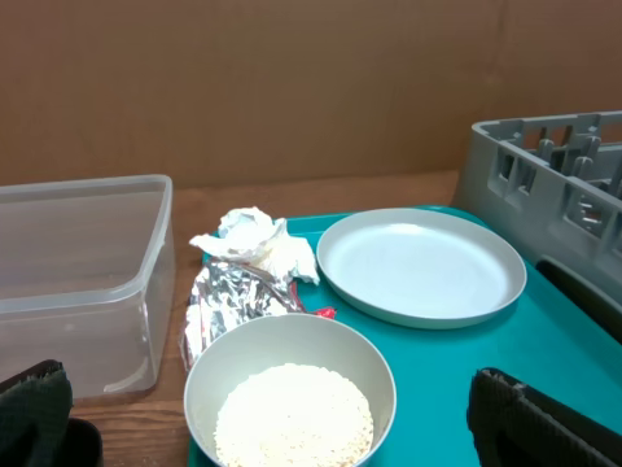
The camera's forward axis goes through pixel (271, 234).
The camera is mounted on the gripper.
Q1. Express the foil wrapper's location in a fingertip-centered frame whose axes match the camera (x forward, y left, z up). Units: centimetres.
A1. (23.0, 2.4, -1.2)

